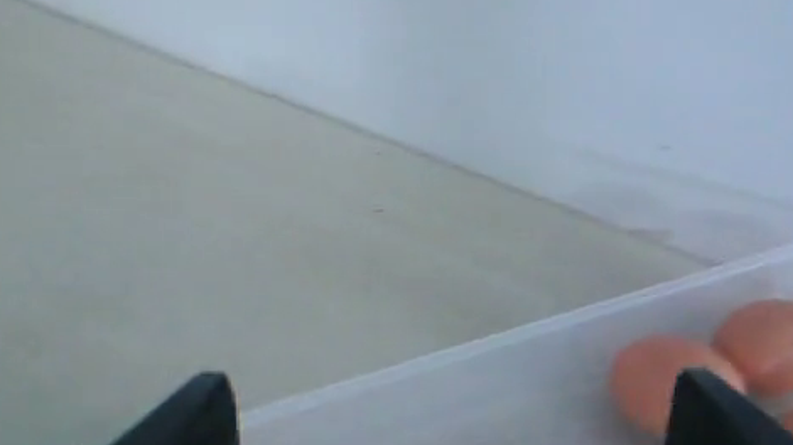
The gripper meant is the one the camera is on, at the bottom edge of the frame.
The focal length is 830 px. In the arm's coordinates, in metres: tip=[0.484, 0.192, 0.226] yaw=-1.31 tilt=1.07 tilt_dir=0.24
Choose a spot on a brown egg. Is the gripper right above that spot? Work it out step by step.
Brown egg: at (776, 341)
Going straight down, the gripper lands: below the picture
Offset right in the picture ≈ 0.157 m
Offset up in the picture ≈ 0.142 m
Picture right, in the arm's axes = (cos(yaw), sin(yaw)) = (cos(-1.31), sin(-1.31)) = (0.258, -0.966)
Picture up, in the arm's axes = (-sin(yaw), cos(yaw)) = (0.966, 0.258)
Move = offset right × picture right + offset up × picture up = 0.157 × (0.258, -0.966) + 0.142 × (0.966, 0.258) = (0.178, -0.115) m
Goal = tip + move = (0.484, 0.192) + (0.178, -0.115) = (0.662, 0.077) m
Length of the move = √(0.178² + (-0.115)²) = 0.212 m
Lined up (within 0.02 m)? 0.212 ≥ 0.02, so no
